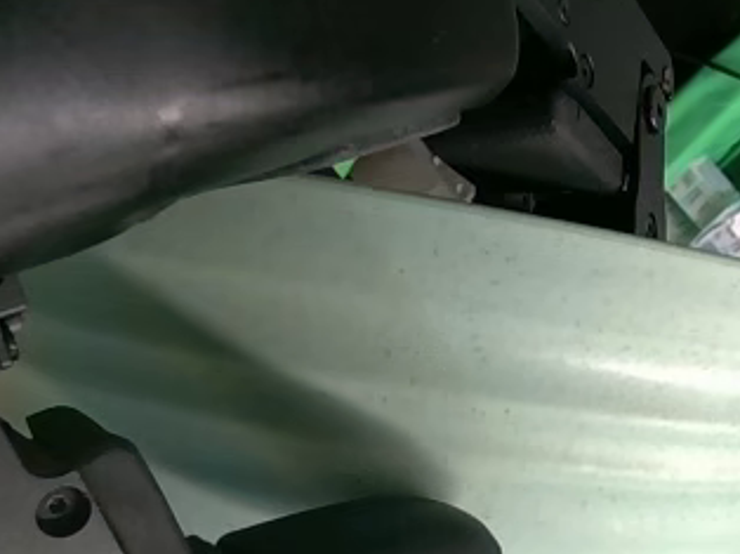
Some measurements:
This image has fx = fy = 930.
Input: Depth to the spot at (x=684, y=312), please. Use a full sentence.
Output: Along the camera's viewing axis, the spot at (x=684, y=312) is 11.5 centimeters out.
Input: Depth reading at the spot at (x=576, y=394)? Use a full sentence.
Output: Seen from the camera, the spot at (x=576, y=394) lies at a depth of 11.6 centimeters.
Input: From the camera, how far is the spot at (x=623, y=451)? Use a full sentence.
Output: The range from the camera to the spot at (x=623, y=451) is 12.0 centimeters.
Input: How far away from the viewer does the spot at (x=538, y=550) sit? Use a full sentence.
Output: In camera coordinates, the spot at (x=538, y=550) has a depth of 12.4 centimeters.
